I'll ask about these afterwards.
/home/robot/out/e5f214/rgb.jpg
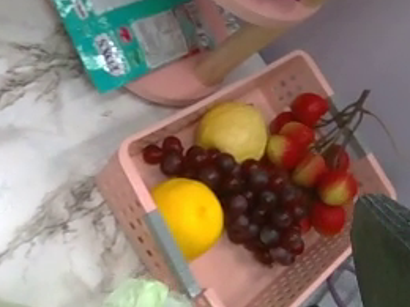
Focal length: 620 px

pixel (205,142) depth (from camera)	63.0 centimetres
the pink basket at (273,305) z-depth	58.5 centimetres
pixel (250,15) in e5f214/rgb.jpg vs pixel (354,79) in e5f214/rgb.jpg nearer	pixel (250,15) in e5f214/rgb.jpg
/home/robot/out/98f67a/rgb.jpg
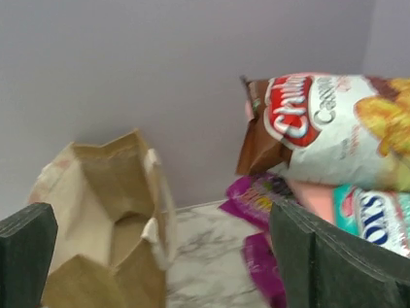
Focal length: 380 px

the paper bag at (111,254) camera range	80.2 centimetres
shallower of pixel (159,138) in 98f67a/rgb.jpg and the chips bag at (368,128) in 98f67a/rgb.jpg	the chips bag at (368,128) in 98f67a/rgb.jpg
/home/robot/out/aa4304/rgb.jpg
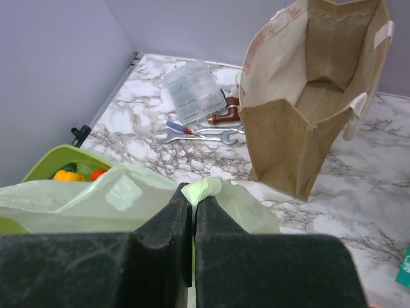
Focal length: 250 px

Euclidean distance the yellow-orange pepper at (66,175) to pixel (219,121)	42.8 centimetres
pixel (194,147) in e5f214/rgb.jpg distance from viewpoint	61.3 centimetres
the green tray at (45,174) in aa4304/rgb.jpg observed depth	69.2 centimetres
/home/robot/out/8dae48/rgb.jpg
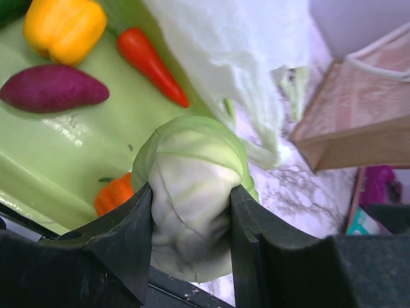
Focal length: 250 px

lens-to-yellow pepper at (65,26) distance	26.5 centimetres
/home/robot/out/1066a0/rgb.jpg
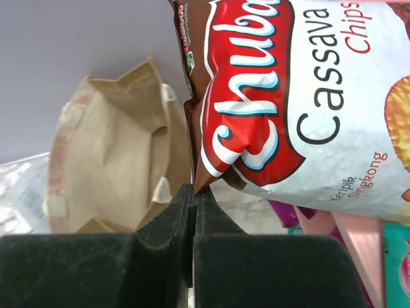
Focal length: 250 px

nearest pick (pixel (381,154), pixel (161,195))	pixel (381,154)
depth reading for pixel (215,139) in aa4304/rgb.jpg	68.0 centimetres
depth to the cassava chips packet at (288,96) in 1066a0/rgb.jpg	11.8 centimetres
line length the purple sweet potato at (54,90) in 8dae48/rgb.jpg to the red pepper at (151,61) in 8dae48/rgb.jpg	13.7 centimetres
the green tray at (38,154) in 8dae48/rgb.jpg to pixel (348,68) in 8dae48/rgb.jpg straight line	65.9 centimetres
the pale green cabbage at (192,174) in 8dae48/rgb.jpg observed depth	12.1 centimetres
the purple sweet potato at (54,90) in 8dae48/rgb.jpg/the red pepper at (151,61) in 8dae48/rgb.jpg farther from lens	the red pepper
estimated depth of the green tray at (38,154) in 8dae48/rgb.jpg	30.4 centimetres
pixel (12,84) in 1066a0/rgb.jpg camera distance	47.0 centimetres
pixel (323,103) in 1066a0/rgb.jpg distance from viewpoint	11.8 centimetres
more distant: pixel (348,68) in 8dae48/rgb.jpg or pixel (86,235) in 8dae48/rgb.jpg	pixel (348,68) in 8dae48/rgb.jpg
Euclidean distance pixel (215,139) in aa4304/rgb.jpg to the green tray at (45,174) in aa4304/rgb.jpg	48.2 centimetres
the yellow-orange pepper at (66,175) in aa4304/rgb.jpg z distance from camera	64.7 centimetres
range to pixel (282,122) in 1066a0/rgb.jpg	11.8 centimetres
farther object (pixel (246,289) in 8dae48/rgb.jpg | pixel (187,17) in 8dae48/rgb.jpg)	pixel (187,17) in 8dae48/rgb.jpg
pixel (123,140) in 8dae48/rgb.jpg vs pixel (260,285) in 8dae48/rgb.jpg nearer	pixel (260,285) in 8dae48/rgb.jpg
